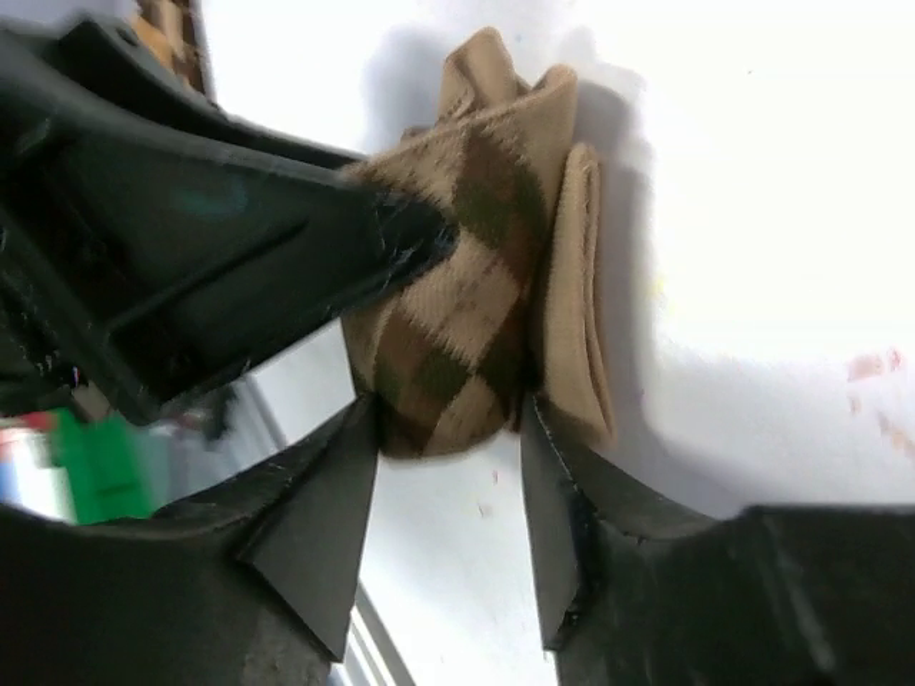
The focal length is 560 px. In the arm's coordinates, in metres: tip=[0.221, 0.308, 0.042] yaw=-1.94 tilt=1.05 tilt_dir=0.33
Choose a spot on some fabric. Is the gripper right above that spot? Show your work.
Fabric: at (446, 353)
Going straight down, the gripper lands at: (449, 409)
Gap right in the picture ≈ 0.003 m
Gap up in the picture ≈ 0.016 m
Picture right, in the arm's axes = (cos(yaw), sin(yaw)) = (cos(-1.94), sin(-1.94)) = (-0.361, -0.933)
Picture up, in the arm's axes = (-sin(yaw), cos(yaw)) = (0.933, -0.361)
Move = gap right · picture right + gap up · picture up = 0.003 · (-0.361, -0.933) + 0.016 · (0.933, -0.361) = (0.014, -0.009) m
New position = tip + move = (0.221, 0.308) + (0.014, -0.009) = (0.235, 0.299) m
Length of the move = √(0.014² + (-0.009)²) = 0.017 m
Lined up (within 0.02 m)? 0.017 < 0.02, so yes
